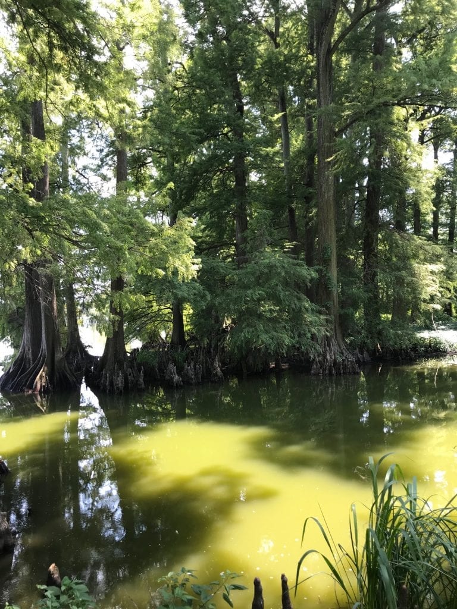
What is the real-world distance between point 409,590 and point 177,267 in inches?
166

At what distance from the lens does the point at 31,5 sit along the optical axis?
10.9 feet

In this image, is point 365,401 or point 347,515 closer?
point 347,515

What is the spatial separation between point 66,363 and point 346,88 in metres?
11.9

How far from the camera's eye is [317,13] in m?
11.1

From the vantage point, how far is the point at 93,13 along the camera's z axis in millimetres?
3717

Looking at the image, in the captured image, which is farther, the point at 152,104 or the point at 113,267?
the point at 152,104

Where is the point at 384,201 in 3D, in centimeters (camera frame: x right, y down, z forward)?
(516, -341, 1333)

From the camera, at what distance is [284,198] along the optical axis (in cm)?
1300

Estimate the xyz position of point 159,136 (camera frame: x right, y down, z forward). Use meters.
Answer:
(-1.67, -4.04, 9.70)

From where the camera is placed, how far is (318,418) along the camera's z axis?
695 cm

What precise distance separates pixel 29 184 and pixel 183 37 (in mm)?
10501

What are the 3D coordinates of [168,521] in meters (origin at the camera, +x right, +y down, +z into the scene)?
(-0.54, 1.97, 3.68)

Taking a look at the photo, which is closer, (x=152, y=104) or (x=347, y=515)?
(x=347, y=515)

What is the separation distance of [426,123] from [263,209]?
5077 millimetres

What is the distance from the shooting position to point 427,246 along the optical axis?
12.6 meters

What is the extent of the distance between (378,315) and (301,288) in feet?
8.52

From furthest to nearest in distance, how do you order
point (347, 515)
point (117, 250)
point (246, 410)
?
point (246, 410) > point (117, 250) > point (347, 515)

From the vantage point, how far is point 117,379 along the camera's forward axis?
393 inches

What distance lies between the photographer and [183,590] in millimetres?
2203

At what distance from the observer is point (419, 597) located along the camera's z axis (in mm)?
1844

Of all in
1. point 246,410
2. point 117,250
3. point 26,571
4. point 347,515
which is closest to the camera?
point 26,571

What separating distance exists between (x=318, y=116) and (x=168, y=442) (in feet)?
32.8
